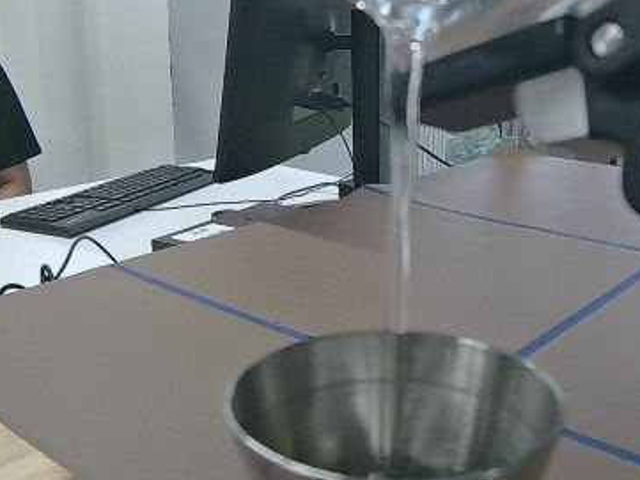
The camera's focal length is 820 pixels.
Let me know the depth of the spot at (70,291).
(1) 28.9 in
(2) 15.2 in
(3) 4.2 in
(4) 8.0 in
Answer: 1
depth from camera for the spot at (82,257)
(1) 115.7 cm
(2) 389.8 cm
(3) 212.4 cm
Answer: 1
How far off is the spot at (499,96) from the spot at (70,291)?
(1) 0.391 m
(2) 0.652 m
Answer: 2
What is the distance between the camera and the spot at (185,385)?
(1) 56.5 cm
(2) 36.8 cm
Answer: 1
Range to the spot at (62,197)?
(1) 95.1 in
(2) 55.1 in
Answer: 2
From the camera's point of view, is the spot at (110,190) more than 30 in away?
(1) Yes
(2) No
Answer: 1
